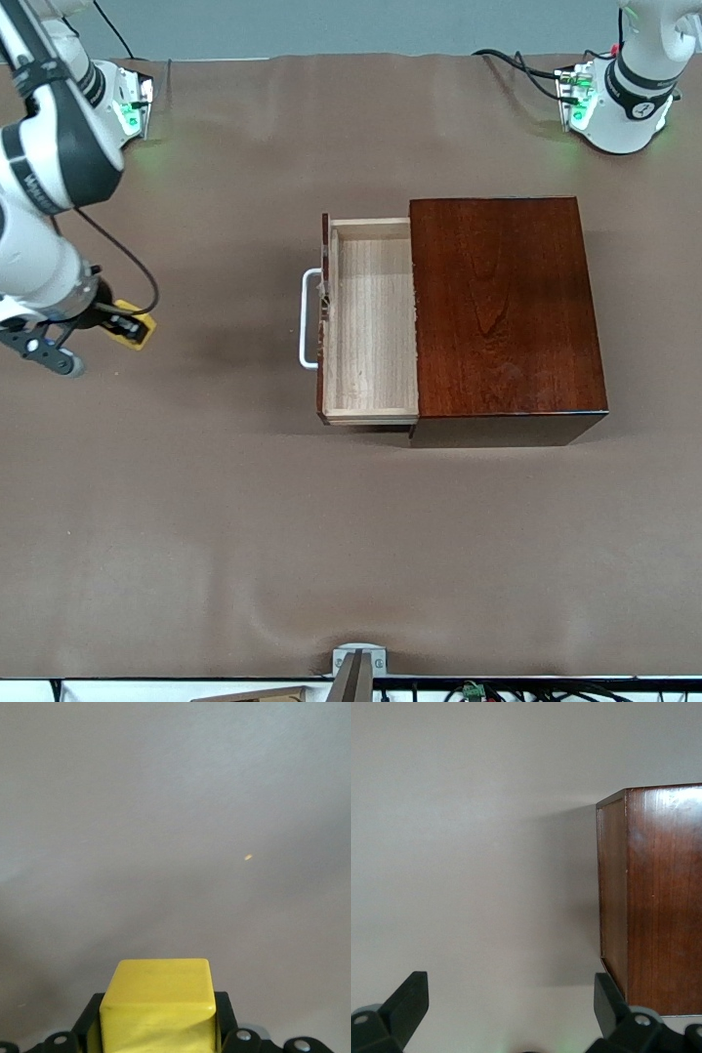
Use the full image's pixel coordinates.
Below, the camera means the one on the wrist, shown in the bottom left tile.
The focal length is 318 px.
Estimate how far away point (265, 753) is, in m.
0.31
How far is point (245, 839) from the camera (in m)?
0.33
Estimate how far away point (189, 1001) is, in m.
0.14
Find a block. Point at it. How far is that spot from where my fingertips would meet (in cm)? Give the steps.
Where the fingertips would meet: at (160, 1007), depth ≈ 16.4 cm
Block: at (156, 1009), depth ≈ 13.4 cm
Forward = object depth − fingertip depth = 13.4 − 16.4 = -3.0 cm
Right of the fingertips ≈ 0.0 cm
Down from the fingertips ≈ -1.0 cm
Total distance = √(forward² + right² + down²) = √((-3.0)² + 0.0² + (-1.0)²) = 3.2 cm
